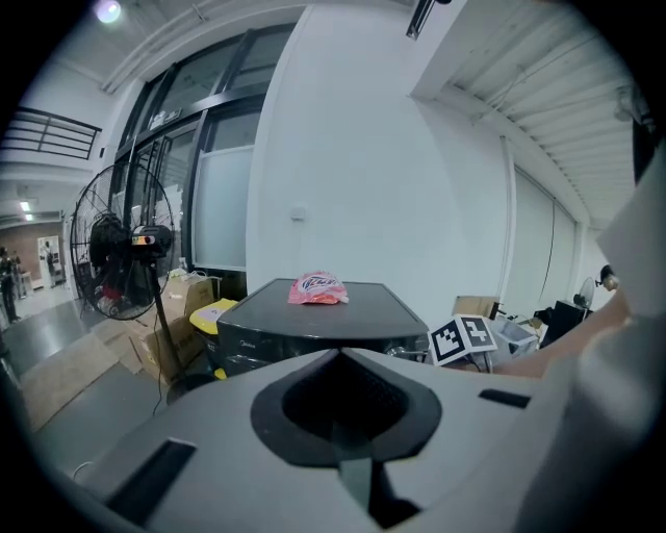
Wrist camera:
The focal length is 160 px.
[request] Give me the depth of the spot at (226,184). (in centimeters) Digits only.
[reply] 126.1
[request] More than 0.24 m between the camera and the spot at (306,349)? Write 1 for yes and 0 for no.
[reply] 1
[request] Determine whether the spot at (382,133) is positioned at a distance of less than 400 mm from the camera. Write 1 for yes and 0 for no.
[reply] 0
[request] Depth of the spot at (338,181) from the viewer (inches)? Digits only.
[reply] 38.1
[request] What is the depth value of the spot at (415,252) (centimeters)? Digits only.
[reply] 105.1
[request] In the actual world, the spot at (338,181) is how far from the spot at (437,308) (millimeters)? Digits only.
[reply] 1237
